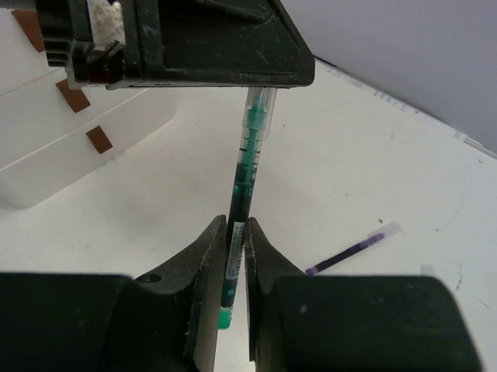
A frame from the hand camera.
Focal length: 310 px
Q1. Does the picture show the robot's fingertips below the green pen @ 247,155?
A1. yes

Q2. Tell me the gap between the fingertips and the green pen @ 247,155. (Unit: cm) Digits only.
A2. 3.6

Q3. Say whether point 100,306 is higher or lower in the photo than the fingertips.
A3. lower

